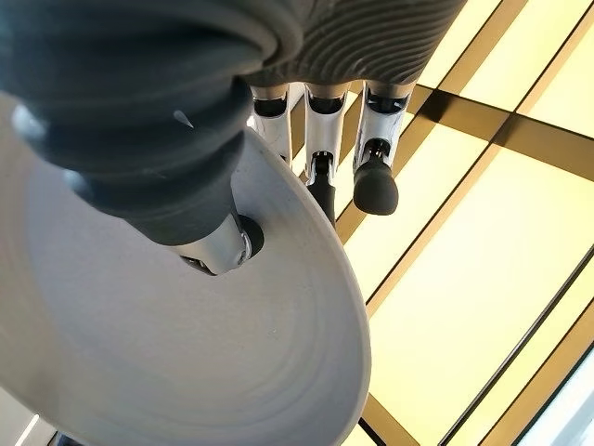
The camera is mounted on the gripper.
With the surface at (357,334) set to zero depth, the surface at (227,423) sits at 5 centimeters.
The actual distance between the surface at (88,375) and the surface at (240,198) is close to 15 centimeters.
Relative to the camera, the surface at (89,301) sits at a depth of 16 centimeters.
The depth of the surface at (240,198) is 11 centimeters.
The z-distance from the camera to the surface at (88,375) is 17 centimeters.
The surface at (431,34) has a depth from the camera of 7 centimeters.
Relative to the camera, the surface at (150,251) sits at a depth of 15 centimeters.
